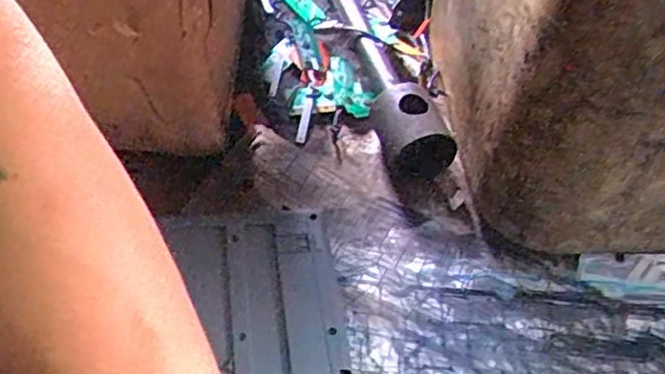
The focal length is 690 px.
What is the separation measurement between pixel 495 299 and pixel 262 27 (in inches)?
14.88

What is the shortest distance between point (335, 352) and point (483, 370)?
106 millimetres

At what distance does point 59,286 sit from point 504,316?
0.36 m

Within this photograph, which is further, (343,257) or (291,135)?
(291,135)

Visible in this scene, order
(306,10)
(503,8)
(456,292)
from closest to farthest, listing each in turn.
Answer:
(503,8)
(456,292)
(306,10)

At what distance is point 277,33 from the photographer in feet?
2.32

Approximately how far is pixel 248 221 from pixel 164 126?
102 millimetres

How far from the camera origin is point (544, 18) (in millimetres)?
406

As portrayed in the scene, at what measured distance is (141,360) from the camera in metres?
0.25

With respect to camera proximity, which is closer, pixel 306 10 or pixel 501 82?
pixel 501 82

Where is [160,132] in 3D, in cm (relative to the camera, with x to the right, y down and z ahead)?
(-13.7, -4.4, 54.7)

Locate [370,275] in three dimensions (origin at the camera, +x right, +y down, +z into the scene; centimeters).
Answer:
(2.9, 6.8, 53.0)

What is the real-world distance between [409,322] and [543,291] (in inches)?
4.25

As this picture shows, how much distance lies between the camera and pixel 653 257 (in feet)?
1.75

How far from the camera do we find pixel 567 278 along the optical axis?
0.53 metres

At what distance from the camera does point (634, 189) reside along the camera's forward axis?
463 mm

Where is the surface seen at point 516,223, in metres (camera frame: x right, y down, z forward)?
(0.140, 0.028, 0.520)

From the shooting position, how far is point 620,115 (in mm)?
417

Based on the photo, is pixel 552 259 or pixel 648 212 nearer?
pixel 648 212

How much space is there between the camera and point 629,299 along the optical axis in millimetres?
521

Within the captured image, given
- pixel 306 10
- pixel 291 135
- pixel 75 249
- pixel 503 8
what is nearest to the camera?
pixel 75 249

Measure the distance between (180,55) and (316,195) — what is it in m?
0.16

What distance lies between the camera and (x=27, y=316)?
9.31 inches
